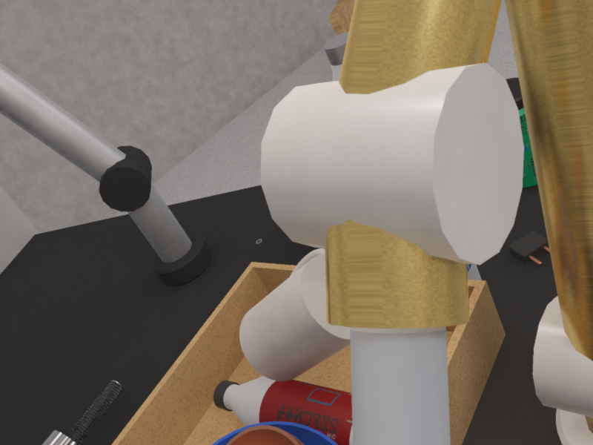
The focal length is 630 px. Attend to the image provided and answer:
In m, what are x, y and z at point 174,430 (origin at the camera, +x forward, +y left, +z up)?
(0.680, 0.131, -0.223)

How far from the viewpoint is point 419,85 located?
0.808 ft

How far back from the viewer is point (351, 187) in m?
0.25

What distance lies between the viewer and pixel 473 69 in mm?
247

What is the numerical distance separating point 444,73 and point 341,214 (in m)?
0.07

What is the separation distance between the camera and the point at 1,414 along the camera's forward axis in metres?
0.89

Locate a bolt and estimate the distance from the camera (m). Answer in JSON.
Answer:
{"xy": [88, 417], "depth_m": 0.749}

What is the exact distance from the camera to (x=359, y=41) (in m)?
0.27

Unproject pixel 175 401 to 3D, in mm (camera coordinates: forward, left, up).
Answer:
(680, 130, -192)

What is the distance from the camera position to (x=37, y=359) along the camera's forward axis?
959 millimetres

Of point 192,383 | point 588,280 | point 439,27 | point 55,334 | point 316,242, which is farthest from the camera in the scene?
point 55,334

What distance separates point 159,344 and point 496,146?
0.68 metres

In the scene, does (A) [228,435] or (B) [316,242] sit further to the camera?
(A) [228,435]

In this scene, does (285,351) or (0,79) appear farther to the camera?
(0,79)

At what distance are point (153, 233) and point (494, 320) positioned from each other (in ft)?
1.67

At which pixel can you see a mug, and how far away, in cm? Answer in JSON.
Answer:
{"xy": [293, 325], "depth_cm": 54.7}

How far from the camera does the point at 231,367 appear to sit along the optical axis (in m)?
0.74

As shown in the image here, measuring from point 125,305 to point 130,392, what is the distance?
19.9 cm

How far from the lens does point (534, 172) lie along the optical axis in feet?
2.51
